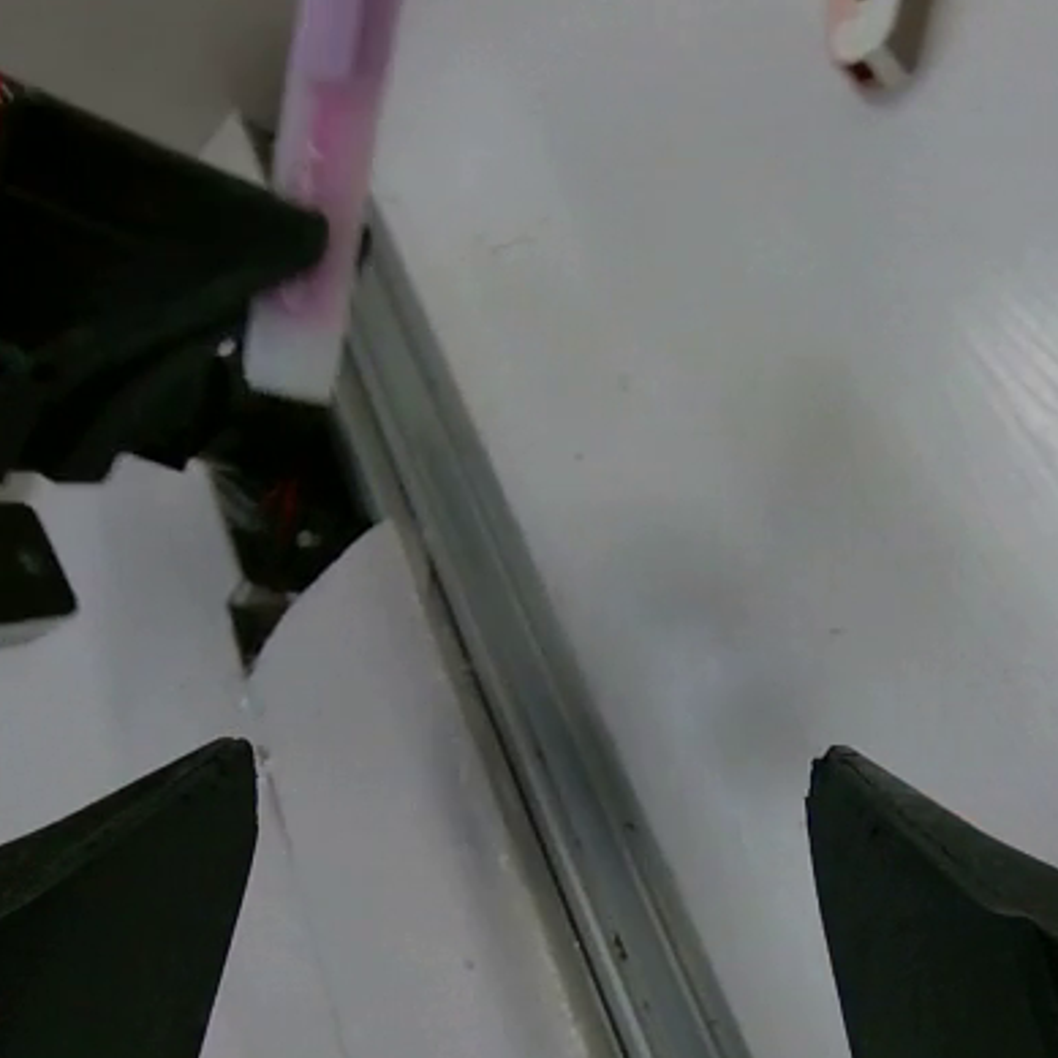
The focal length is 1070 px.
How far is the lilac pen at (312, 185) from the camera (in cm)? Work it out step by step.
Actual size ≈ 2.3 cm
Opposite edges: (272, 179), (369, 195)
Size in the image = √((369 - 272)² + (195 - 179)²) = 98 px
Depth = focal length × actual size / size in the image = 1070 × 2.3 / 98 = 25.1 cm
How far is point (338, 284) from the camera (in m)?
0.26
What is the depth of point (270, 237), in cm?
25.2
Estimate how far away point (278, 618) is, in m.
0.64
